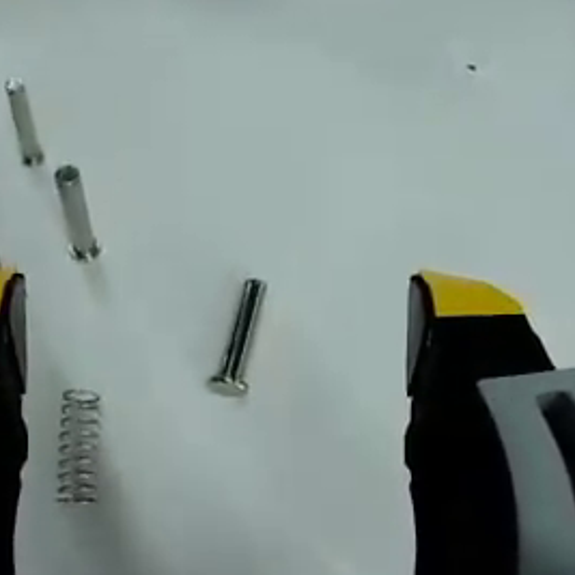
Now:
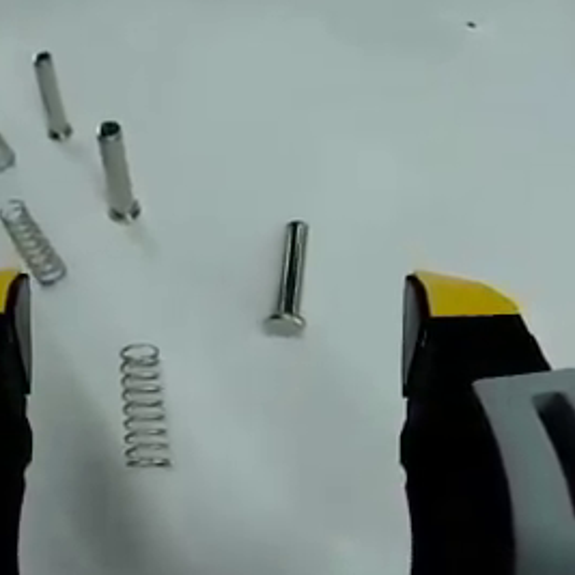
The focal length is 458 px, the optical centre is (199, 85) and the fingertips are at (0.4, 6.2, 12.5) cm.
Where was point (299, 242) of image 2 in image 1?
[253, 303]
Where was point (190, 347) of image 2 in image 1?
[137, 391]
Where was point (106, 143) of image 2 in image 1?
[65, 187]
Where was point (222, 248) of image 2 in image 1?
[181, 291]
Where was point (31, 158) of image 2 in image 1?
[0, 182]
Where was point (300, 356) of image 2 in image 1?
[245, 410]
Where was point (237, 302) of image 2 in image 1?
[186, 356]
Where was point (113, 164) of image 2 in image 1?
[71, 207]
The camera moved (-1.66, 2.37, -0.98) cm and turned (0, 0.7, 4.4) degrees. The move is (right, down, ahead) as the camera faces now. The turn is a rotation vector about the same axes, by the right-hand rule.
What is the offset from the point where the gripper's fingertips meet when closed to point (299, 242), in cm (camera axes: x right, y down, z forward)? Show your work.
Match in image 1: (253, 303)
Lens distortion: too large to triangulate
Estimated depth ≈ 20.8 cm
Right of the camera ≈ 4.8 cm
Down from the camera ≈ 7.6 cm
From the fingertips = (right, down, depth) − fingertips = (4.8, 7.6, 20.8) − (0.4, 6.2, 12.5) = (4.4, 1.4, 8.3) cm
Would the fingertips close on that exact spot? no
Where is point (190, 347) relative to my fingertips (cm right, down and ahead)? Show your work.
Match in image 1: (137, 391)
Lens distortion: too large to triangulate
Estimated depth ≈ 17.0 cm
Right of the camera ≈ -0.4 cm
Down from the camera ≈ 11.0 cm
From the fingertips = (right, down, depth) − fingertips = (-0.4, 11.0, 17.0) − (0.4, 6.2, 12.5) = (-0.8, 4.8, 4.5) cm
Would the fingertips close on that exact spot? no
